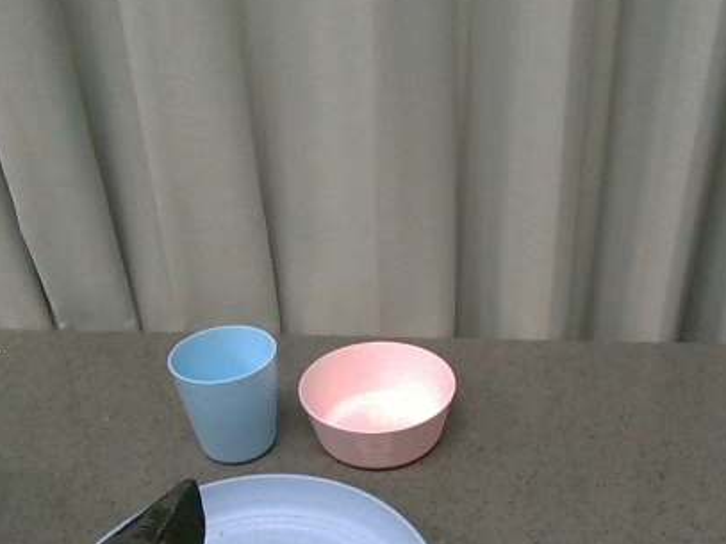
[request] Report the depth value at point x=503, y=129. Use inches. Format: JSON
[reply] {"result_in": 24.2}
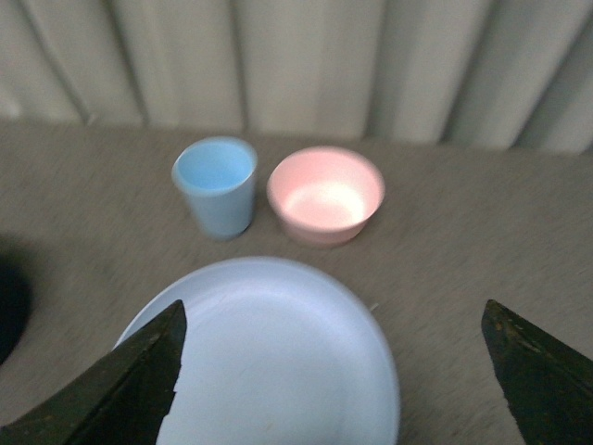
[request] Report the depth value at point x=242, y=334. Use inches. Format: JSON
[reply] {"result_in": 12.8}
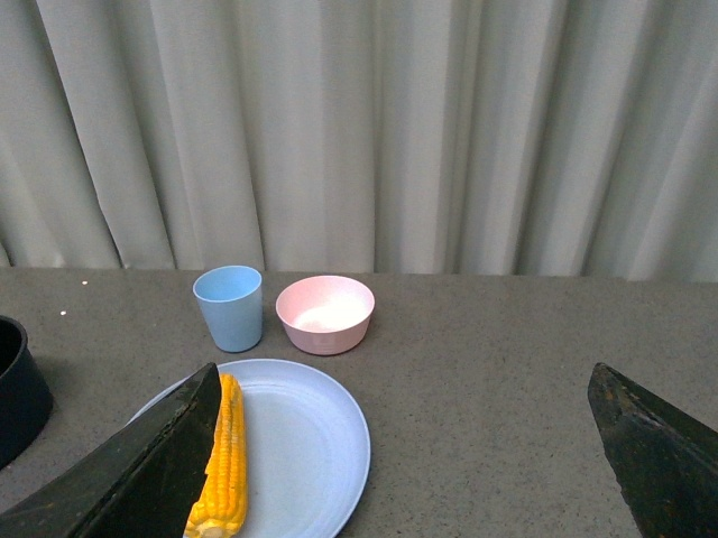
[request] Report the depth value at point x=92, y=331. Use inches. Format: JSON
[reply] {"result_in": 22.5}
